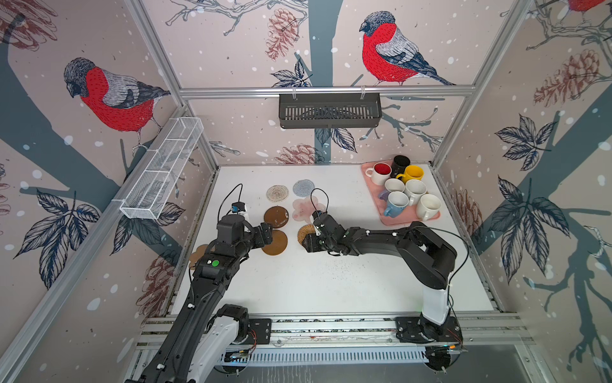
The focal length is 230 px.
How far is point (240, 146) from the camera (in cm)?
119.1
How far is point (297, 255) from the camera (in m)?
0.92
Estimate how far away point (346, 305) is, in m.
0.81
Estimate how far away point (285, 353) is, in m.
0.71
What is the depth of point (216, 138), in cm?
114.6
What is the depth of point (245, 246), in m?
0.63
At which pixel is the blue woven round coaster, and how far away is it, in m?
(303, 187), 1.126 m
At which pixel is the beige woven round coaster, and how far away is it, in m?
(276, 192), 1.110 m
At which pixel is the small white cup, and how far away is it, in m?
(392, 184), 1.047 m
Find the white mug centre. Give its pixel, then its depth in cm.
(414, 188), 104.9 cm
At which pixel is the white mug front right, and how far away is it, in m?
(428, 205), 0.963 m
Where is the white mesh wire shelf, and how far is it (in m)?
(144, 199), 0.707 m
